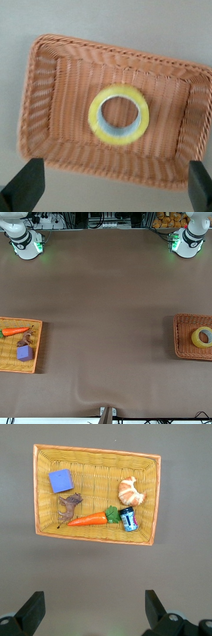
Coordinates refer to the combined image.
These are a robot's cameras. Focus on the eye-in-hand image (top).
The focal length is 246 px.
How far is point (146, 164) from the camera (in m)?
0.502
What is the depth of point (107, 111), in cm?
50.8
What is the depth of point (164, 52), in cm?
49.7
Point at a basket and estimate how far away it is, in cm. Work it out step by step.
Position in the image: (41, 92)
Edge pixels: (23, 95), (209, 131)
Apparent size = √((209 - 23)² + (131 - 95)²) = 189 px
Physical size ≈ 34.6 cm
Distance from the camera = focal length · physical size / apparent size = 246 · 34.6 / 189 = 45.0 cm
